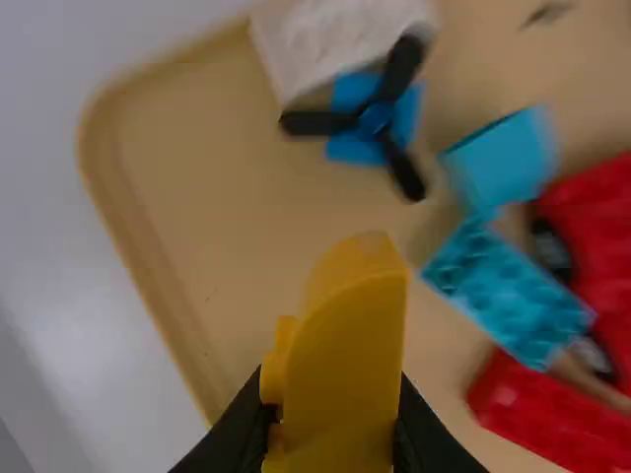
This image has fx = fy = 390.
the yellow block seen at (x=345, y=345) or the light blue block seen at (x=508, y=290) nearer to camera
It's the yellow block.
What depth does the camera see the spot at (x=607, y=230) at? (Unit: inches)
Looks like 5.9 inches.
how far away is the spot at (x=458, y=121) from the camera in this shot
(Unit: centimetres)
17.1 centimetres or so.
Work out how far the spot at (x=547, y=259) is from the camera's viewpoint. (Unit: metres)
Maybe 0.163 metres.
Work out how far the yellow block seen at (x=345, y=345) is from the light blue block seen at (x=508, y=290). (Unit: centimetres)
Around 11.6 centimetres.
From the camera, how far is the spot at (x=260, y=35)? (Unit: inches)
Close to 6.4 inches.
